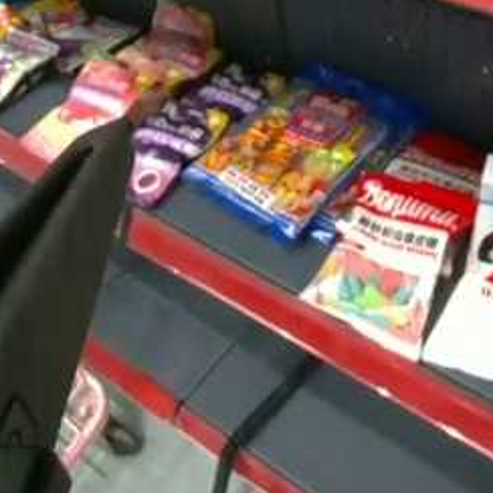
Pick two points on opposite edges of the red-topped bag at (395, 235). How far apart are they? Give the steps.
Actual span ≈ 16.3 cm
Opposite edges: (358, 329), (416, 183)
Span in pixels = √((416 − 358)² + (329 − 183)²) = 157 px
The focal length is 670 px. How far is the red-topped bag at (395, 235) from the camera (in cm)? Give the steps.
Distance = focal length × actual span / span in pixels = 670 × 16.3 / 157 = 69.6 cm
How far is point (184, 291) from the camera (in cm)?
113.3
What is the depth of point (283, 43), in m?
0.88
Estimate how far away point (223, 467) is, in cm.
95.8
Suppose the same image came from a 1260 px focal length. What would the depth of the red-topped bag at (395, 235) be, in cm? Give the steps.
Distance = focal length × actual span / span in pixels = 1260 × 16.3 / 157 = 130.8 cm
